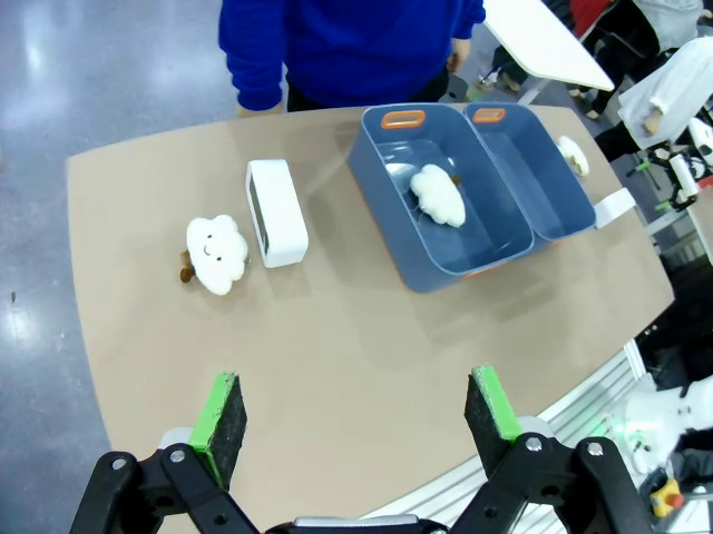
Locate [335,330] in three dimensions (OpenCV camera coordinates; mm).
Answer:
(-26, 75, 515)

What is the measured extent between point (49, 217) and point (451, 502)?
1.60m

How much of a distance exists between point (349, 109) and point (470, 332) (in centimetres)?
42.5

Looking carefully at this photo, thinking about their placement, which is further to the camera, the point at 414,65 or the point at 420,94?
the point at 420,94

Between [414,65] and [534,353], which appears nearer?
[534,353]

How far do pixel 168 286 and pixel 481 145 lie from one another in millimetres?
514

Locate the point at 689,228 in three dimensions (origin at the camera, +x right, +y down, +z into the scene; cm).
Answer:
(289.3, -38.7, 263.9)

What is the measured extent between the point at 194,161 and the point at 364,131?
0.821 feet

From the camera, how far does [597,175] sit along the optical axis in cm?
88.1

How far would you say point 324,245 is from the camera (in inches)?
21.93

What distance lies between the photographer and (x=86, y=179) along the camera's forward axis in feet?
1.56

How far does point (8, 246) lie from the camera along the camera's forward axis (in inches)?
44.37

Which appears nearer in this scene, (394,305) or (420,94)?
(394,305)

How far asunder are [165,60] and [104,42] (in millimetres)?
430

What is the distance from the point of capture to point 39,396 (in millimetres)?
1006

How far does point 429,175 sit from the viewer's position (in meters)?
0.60

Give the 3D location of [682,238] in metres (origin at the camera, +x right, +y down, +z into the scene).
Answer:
(2.590, -0.274, 2.451)

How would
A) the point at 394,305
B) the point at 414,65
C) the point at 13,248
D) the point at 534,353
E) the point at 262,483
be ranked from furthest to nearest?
the point at 13,248 > the point at 414,65 > the point at 534,353 > the point at 394,305 > the point at 262,483

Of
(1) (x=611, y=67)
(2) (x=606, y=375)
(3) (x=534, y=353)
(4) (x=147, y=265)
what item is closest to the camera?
(4) (x=147, y=265)

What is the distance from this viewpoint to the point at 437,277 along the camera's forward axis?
506 mm

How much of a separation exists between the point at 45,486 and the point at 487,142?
1.61 metres

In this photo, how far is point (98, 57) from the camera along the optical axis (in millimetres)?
1561

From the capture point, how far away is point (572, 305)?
0.67 m
